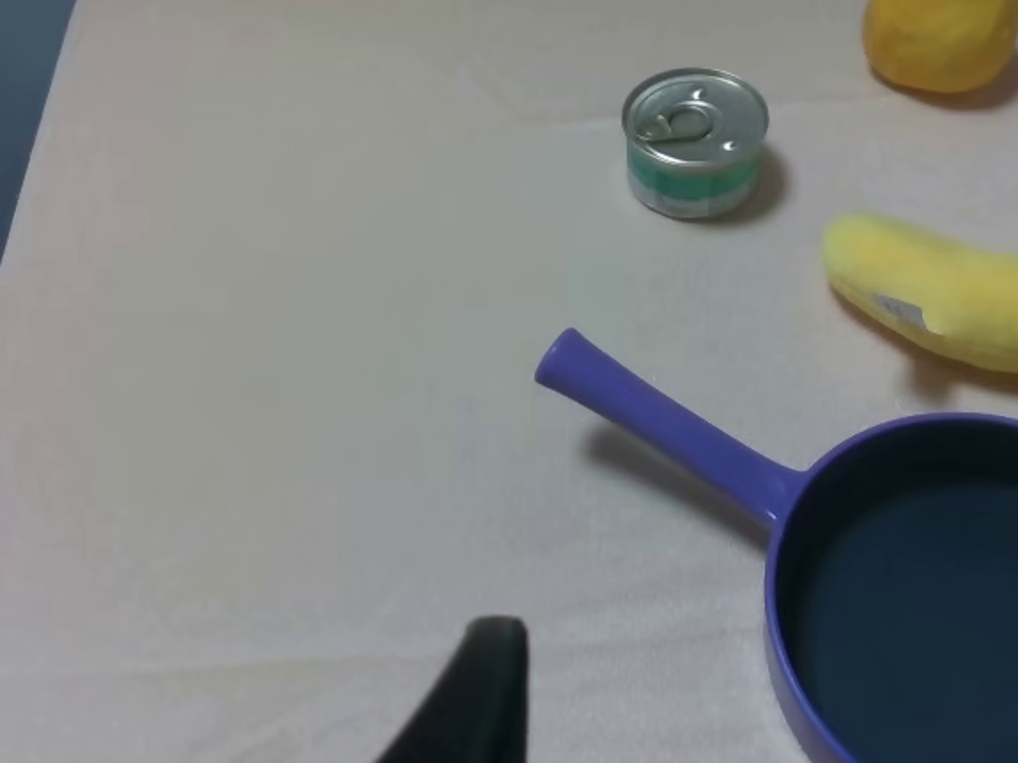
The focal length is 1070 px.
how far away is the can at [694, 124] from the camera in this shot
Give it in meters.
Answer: 0.474 m
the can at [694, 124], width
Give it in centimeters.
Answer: 5.8 cm
